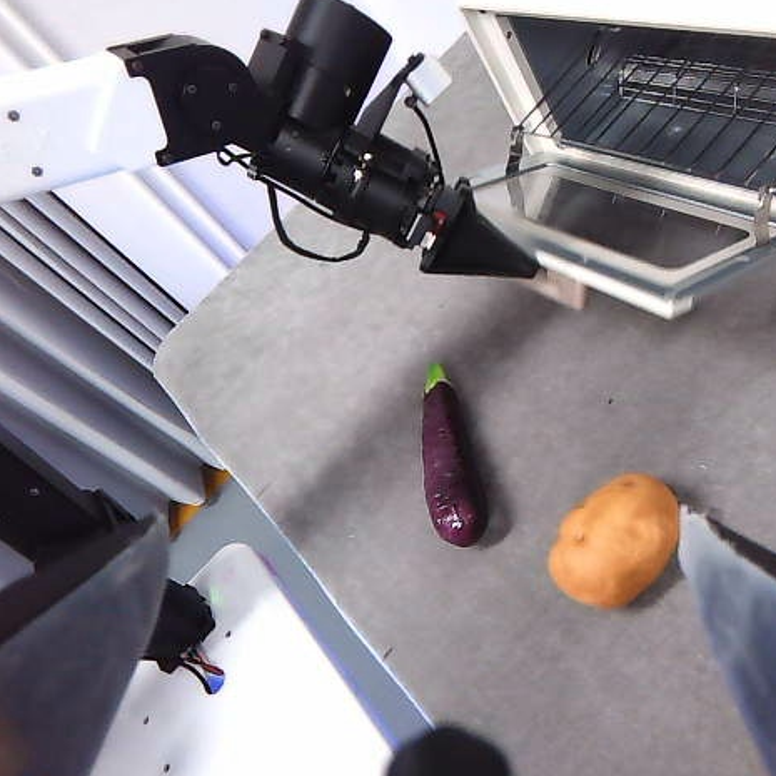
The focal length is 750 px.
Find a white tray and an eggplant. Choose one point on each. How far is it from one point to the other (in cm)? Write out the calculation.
White tray: pixel (282, 700), depth ≈ 55.9 cm
Eggplant: pixel (449, 466), depth ≈ 56.4 cm
Gap in the image plane ≈ 21.2 cm
Depth gap = 56.4 - 55.9 = 0.5 cm
Straight-line distance = √(gap in the image plane² + depth gap²) = √(21.2² + 0.5²) = 21.2 cm
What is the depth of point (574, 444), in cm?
56.2
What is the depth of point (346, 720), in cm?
52.8
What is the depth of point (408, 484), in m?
0.62
